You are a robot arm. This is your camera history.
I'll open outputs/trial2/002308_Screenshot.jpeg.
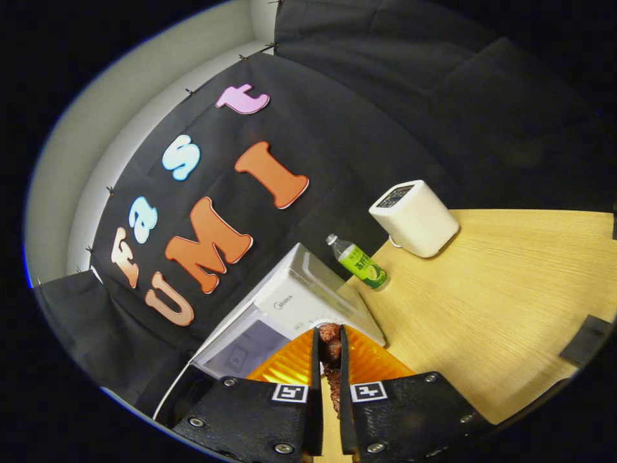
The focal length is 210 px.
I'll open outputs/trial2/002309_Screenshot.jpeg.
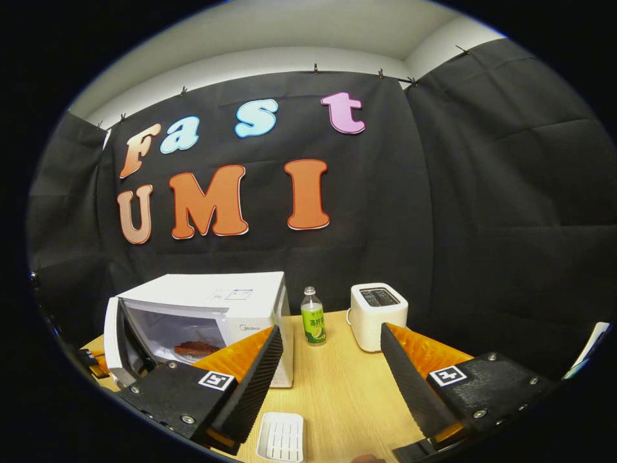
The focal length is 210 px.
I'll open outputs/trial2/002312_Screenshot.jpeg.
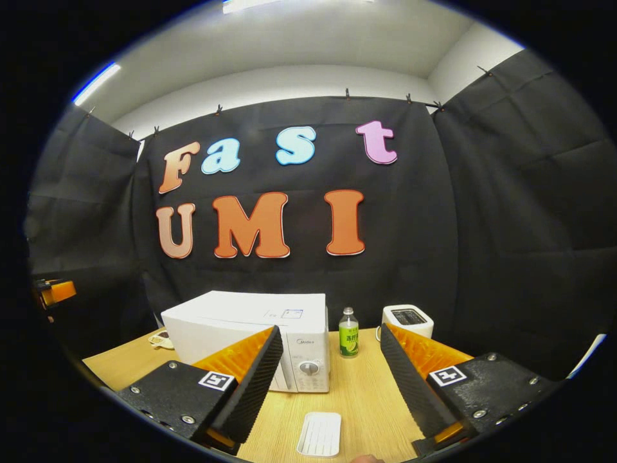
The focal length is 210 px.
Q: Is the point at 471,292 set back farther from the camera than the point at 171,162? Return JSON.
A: {"estimate": false}
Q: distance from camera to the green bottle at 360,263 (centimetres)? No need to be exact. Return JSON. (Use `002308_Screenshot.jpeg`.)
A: {"estimate_cm": 47}
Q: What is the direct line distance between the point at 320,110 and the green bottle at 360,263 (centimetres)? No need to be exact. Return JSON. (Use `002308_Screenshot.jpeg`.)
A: {"estimate_cm": 70}
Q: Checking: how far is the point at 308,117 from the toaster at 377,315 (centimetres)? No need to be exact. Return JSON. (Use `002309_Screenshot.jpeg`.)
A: {"estimate_cm": 87}
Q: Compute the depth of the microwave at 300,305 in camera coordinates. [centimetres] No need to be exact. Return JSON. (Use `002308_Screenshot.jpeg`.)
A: {"estimate_cm": 28}
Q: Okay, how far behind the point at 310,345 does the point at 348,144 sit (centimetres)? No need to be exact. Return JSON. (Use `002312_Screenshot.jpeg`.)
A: {"estimate_cm": 52}
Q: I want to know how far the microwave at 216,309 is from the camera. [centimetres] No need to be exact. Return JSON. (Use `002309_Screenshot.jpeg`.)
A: {"estimate_cm": 32}
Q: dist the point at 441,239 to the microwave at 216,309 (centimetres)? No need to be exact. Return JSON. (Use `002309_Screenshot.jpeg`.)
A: {"estimate_cm": 89}
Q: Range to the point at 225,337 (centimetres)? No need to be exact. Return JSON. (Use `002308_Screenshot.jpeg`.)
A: {"estimate_cm": 33}
